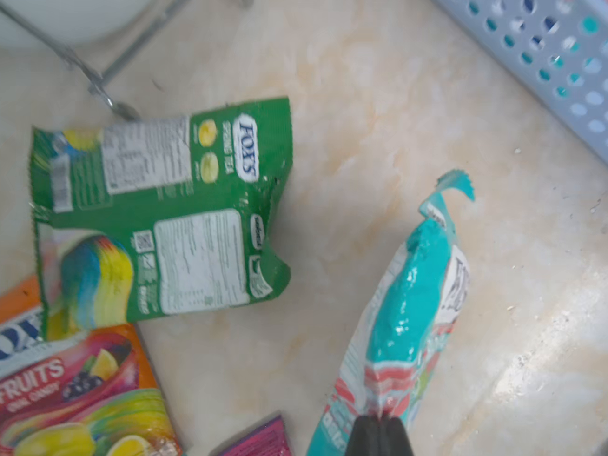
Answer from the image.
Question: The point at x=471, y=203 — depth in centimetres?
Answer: The depth of the point at x=471, y=203 is 19 centimetres.

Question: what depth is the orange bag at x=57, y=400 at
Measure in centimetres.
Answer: The estimated depth of the orange bag at x=57, y=400 from the camera is 23 centimetres.

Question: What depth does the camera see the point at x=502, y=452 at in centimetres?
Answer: In this image, the depth of the point at x=502, y=452 is roughly 18 centimetres.

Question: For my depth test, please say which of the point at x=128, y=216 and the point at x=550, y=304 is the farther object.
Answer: Between the point at x=550, y=304 and the point at x=128, y=216, the one that lies farther from the camera is the point at x=128, y=216.

